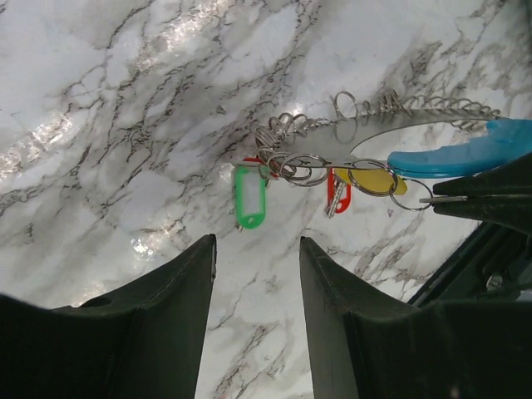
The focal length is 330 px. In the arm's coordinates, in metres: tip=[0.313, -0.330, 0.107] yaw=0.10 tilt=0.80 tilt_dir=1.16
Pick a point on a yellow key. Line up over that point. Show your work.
Yellow key: pixel (377, 180)
Where the gripper would land: (203, 209)
Error right in the picture ≈ 0.055 m
Error up in the picture ≈ 0.028 m
Picture right, in the arm's axes = (cos(yaw), sin(yaw)) = (cos(0.10), sin(0.10)) = (0.995, 0.100)
Picture up, in the arm's axes = (-sin(yaw), cos(yaw)) = (-0.100, 0.995)
Move = error right × picture right + error up × picture up = 0.055 × (0.995, 0.100) + 0.028 × (-0.100, 0.995) = (0.052, 0.033) m
Goal = tip + move = (0.313, -0.330) + (0.052, 0.033) = (0.365, -0.297) m
Distance to move = √(0.052² + 0.033²) = 0.062 m
Lined up already (within 0.02 m)? 0.062 ≥ 0.02, so no
